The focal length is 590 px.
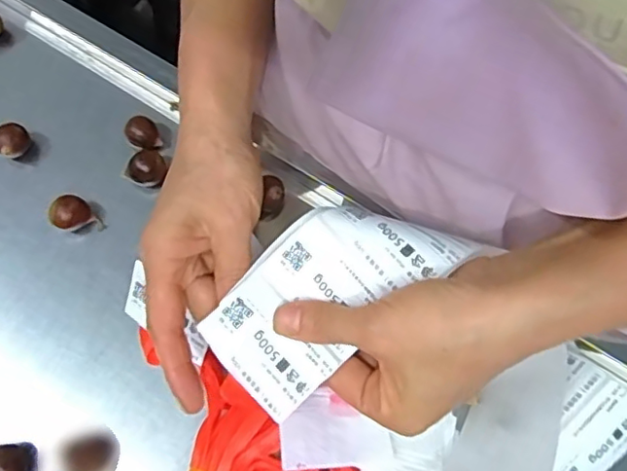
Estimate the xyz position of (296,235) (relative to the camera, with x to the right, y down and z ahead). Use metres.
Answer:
(-0.009, -0.001, 0.298)

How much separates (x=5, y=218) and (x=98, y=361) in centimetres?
11.4

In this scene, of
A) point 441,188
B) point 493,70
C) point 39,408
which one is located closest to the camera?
point 493,70

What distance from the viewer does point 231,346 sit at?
294mm

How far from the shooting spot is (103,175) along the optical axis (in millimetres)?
391

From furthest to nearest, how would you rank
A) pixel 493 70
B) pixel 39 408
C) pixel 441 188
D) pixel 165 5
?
pixel 165 5
pixel 39 408
pixel 441 188
pixel 493 70

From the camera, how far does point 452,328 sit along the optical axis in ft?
0.83

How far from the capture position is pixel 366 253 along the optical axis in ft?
0.95

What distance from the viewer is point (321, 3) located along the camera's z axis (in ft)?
0.81

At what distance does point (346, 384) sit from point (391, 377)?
26 millimetres

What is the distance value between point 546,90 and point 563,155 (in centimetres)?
2.9

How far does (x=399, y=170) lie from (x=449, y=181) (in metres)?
0.03

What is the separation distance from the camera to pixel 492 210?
30.4cm

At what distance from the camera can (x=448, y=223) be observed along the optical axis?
325 mm

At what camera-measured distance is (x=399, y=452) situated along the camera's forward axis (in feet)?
1.11

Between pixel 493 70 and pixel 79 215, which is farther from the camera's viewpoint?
pixel 79 215

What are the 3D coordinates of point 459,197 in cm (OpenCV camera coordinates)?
(7.4, -2.1, 30.9)

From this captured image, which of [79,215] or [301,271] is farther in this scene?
[79,215]

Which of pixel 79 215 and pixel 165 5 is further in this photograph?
pixel 165 5

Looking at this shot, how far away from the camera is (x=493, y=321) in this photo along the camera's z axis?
25.0 cm

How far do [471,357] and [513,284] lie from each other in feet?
0.11

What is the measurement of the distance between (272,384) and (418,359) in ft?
0.24

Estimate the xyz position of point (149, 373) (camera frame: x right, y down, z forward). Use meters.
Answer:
(-0.100, 0.081, 0.360)
